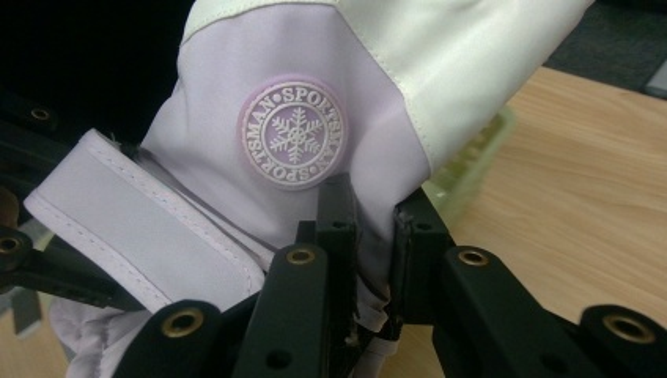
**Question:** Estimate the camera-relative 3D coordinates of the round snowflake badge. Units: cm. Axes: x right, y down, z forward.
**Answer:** [-1.0, -1.7, 9.1]

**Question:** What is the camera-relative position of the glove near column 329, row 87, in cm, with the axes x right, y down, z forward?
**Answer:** [-0.1, -2.6, 8.8]

